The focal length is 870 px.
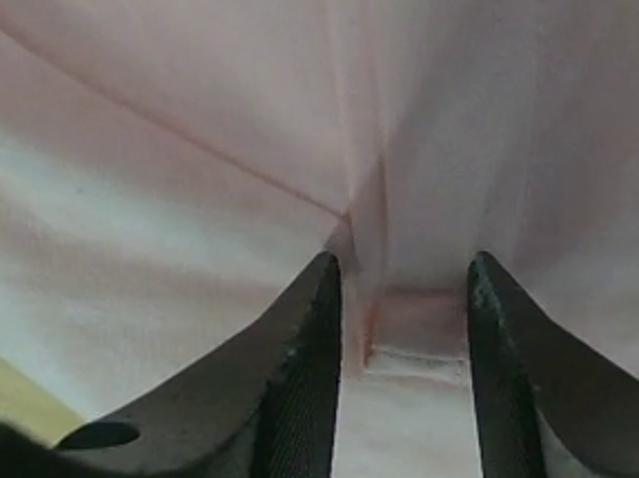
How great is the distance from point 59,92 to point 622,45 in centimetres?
9.0

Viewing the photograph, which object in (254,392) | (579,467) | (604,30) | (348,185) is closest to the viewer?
(579,467)

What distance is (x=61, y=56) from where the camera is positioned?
0.471 feet

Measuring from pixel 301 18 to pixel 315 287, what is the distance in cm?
4.2

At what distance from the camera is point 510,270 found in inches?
5.71

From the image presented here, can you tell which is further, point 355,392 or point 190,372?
point 355,392

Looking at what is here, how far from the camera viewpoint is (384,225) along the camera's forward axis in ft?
0.480

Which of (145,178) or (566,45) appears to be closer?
(566,45)

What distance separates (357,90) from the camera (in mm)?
136

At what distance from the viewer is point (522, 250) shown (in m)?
0.143

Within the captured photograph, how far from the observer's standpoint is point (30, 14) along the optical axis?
14.1 centimetres

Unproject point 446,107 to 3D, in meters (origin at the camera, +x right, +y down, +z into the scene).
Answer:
(0.020, -0.021, 0.134)

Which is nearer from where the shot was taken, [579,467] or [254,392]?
[579,467]

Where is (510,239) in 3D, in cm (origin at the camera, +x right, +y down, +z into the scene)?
(3.2, 0.0, 14.2)

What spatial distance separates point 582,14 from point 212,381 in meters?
0.076

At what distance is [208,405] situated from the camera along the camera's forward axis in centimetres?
8.7

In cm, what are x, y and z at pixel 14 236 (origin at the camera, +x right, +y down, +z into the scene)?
(-5.3, -0.1, 15.6)

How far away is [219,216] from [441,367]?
0.048 meters

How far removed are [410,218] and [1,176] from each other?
0.226 ft

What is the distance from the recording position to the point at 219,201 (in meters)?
0.149

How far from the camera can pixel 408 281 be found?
0.493 feet

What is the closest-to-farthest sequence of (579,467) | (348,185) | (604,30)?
1. (579,467)
2. (604,30)
3. (348,185)
